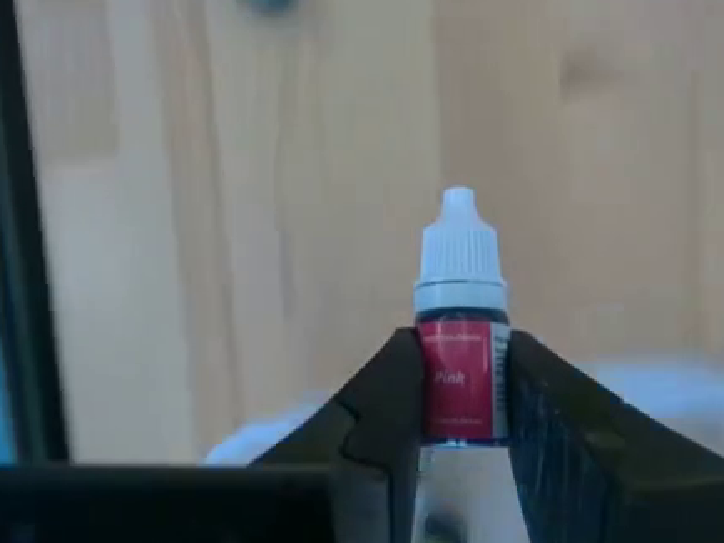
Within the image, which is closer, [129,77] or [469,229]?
[469,229]

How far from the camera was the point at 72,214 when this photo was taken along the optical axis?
0.247 m

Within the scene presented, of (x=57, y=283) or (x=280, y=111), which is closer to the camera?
(x=280, y=111)

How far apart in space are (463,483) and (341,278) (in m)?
0.097

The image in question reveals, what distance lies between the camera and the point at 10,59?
0.808 ft

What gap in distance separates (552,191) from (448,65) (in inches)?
2.39

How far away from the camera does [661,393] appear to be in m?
0.192

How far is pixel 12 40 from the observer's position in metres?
0.245

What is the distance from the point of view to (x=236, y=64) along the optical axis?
22.0cm

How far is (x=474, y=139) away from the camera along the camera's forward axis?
0.200 m

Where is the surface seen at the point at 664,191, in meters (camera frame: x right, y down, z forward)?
(0.109, -0.029, 0.185)

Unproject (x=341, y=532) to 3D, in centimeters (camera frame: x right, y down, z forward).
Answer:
(-0.1, 2.0, 4.2)

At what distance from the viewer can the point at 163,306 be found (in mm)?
243

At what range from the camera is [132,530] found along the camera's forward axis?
38 millimetres

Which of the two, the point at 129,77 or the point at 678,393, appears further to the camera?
the point at 129,77

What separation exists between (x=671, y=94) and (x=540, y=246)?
0.070 metres

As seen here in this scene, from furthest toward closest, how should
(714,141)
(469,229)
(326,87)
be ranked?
(326,87) → (714,141) → (469,229)

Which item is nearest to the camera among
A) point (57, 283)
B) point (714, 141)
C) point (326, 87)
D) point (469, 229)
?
point (469, 229)

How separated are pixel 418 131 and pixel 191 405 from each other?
15.3 centimetres

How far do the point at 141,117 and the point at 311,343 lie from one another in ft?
0.388

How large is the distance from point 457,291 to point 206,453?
0.191 m

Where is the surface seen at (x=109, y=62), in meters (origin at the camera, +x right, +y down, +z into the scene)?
(-0.105, -0.087, 0.234)

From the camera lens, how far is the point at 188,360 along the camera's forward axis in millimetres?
243
